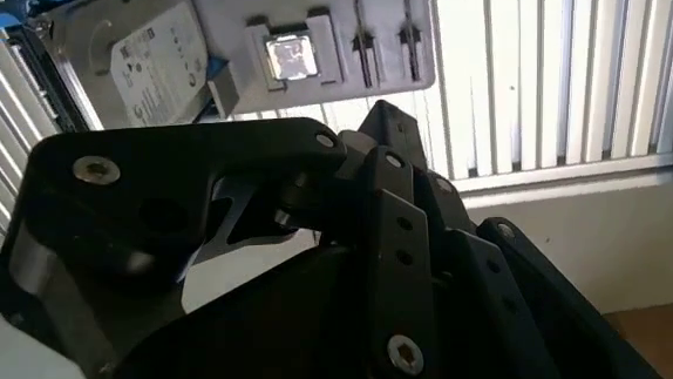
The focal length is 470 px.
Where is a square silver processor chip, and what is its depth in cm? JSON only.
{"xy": [290, 53], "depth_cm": 34.8}
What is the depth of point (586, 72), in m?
0.374
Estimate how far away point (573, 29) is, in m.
0.355
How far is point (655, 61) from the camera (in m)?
0.366
